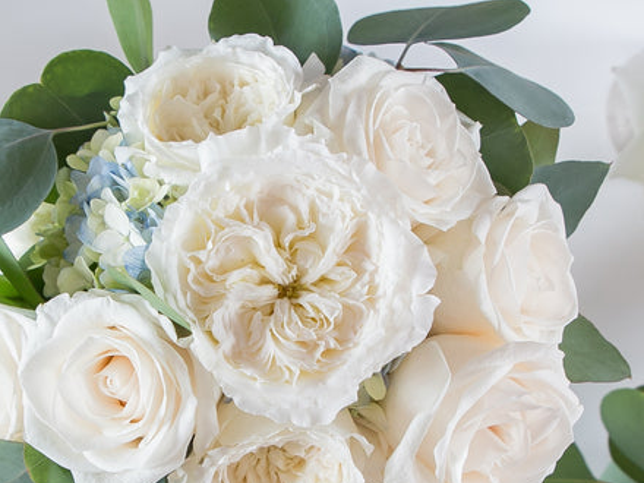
the depth at the green leaf seen at x=439, y=22? (in inches) Digits only.
17.1

Guess how far the surface at x=170, y=410 is from the lens. (in inches) Digits only.
14.0

What's the camera's distance to the surface at x=546, y=422? (in inches) Digits only.
14.4

